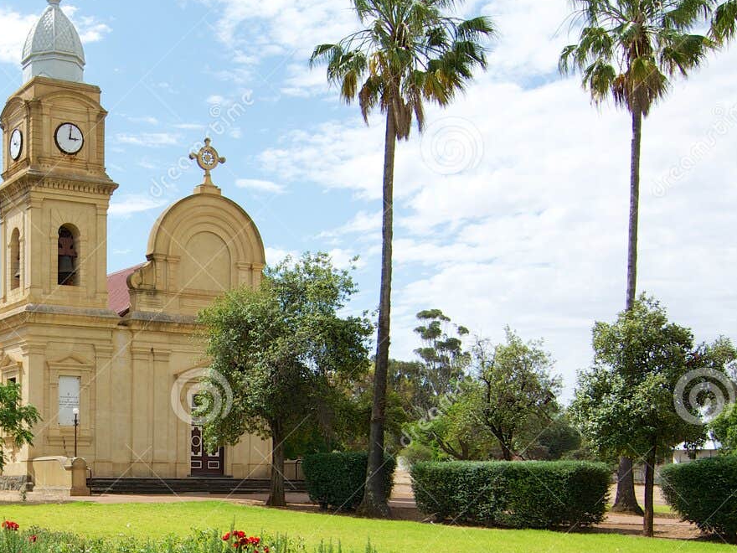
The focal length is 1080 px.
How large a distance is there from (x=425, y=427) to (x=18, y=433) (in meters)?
17.4

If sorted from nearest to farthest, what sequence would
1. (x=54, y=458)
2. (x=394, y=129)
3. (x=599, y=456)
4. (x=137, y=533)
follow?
(x=137, y=533)
(x=599, y=456)
(x=394, y=129)
(x=54, y=458)

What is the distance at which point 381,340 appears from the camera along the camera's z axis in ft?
91.8

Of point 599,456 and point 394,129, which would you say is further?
point 394,129

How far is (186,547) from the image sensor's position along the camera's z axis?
11.8 m

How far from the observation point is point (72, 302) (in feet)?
127

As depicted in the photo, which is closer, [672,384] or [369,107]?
[672,384]

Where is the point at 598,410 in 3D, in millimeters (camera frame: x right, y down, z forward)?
(4684, 2729, 22300)

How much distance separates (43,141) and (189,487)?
44.7ft

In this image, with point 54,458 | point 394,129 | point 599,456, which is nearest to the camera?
point 599,456

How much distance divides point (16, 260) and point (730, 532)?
92.2 ft

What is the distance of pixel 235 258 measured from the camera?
140ft

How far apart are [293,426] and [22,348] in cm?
1214

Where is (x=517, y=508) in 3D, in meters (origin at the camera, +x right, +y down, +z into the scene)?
(3.25, 5.04, 23.68)

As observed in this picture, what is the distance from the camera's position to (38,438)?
3721 centimetres

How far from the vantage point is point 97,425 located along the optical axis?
3905 cm

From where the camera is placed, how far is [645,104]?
3019 cm

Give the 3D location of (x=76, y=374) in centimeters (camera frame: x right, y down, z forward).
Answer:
(-1048, 351, 3855)

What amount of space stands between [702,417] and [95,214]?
958 inches

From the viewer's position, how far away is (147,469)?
3963 cm

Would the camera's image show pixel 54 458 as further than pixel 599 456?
Yes

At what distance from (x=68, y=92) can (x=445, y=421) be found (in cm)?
1817

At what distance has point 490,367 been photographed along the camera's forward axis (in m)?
32.0
